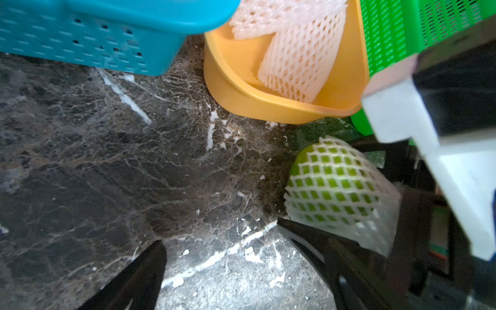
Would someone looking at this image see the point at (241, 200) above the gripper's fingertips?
Yes.
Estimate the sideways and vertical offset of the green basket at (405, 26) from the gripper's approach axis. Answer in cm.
16.4 cm to the right, then 11.3 cm up.
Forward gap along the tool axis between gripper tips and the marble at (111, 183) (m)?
About 0.047 m.
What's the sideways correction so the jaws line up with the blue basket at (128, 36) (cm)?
6.2 cm to the left.
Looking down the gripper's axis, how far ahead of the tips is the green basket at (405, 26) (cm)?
About 14.6 cm.
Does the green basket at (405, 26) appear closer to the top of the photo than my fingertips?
Yes.
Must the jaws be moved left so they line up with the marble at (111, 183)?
Yes.
